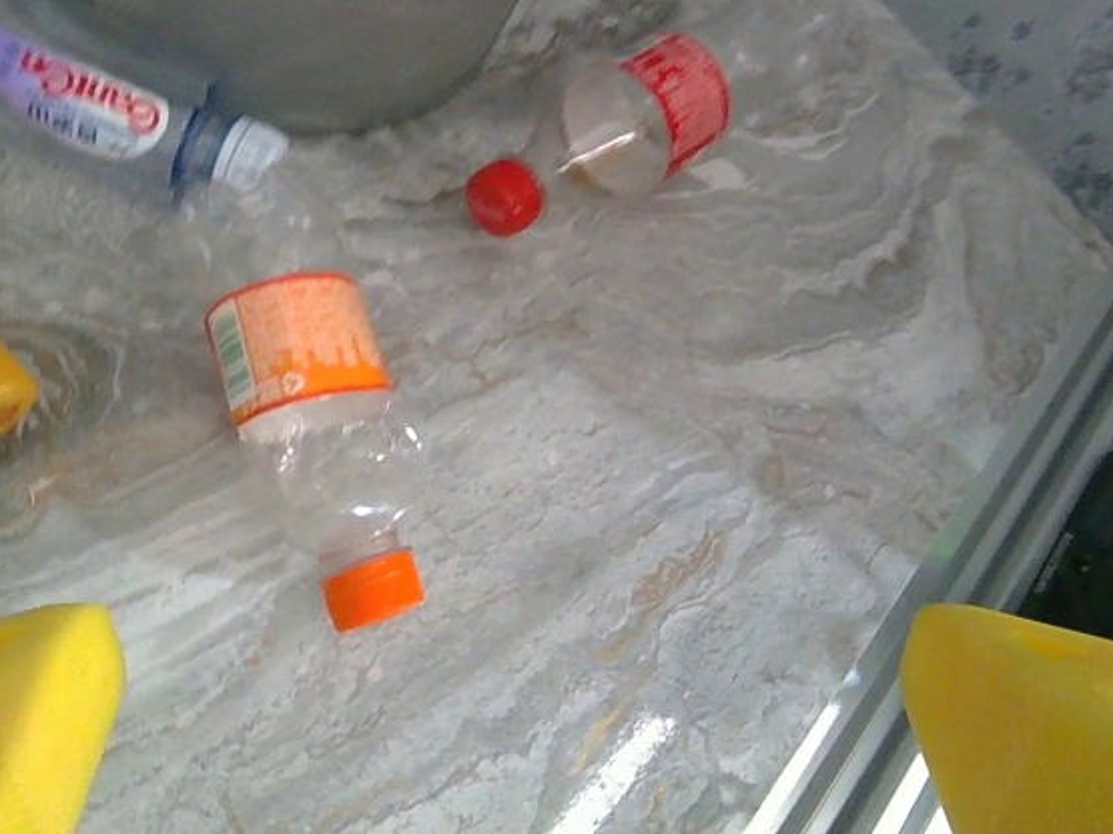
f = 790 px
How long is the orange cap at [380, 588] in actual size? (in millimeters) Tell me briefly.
I make the orange cap at [380, 588] about 30 mm.
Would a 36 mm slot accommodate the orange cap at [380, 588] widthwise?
yes
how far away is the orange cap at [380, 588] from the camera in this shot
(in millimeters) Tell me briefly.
Its depth is about 240 mm.
